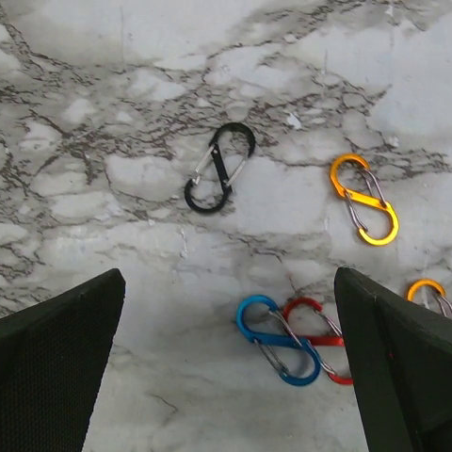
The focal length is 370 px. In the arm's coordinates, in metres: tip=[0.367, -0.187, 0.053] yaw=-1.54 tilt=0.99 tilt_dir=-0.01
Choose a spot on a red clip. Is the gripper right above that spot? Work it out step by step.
Red clip: at (320, 341)
Where the gripper would land: (227, 276)
Error right in the image ≈ 0.046 m
Error up in the image ≈ -0.032 m
Image right, in the arm's axes = (cos(yaw), sin(yaw)) = (cos(-1.54), sin(-1.54)) = (0.031, -1.000)
Image up, in the arm's axes = (-sin(yaw), cos(yaw)) = (1.000, 0.031)
Move = error right * image right + error up * image up = 0.046 * (0.031, -1.000) + (-0.032) * (1.000, 0.031) = (-0.031, -0.047) m
Goal = tip + move = (0.367, -0.187) + (-0.031, -0.047) = (0.336, -0.234) m
Length of the move = sqrt((-0.031)^2 + (-0.047)^2) = 0.056 m
Lined up (within 0.02 m)? 0.056 >= 0.02, so no
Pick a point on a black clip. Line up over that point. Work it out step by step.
Black clip: at (213, 151)
Where the gripper would land: (227, 276)
Error right in the image ≈ -0.007 m
Error up in the image ≈ 0.063 m
Image right, in the arm's axes = (cos(yaw), sin(yaw)) = (cos(-1.54), sin(-1.54)) = (0.031, -1.000)
Image up, in the arm's axes = (-sin(yaw), cos(yaw)) = (1.000, 0.031)
Move = error right * image right + error up * image up = -0.007 * (0.031, -1.000) + 0.063 * (1.000, 0.031) = (0.063, 0.009) m
Goal = tip + move = (0.367, -0.187) + (0.063, 0.009) = (0.430, -0.178) m
Length of the move = sqrt(0.063^2 + 0.009^2) = 0.064 m
Lined up already (within 0.02 m)? 0.064 >= 0.02, so no
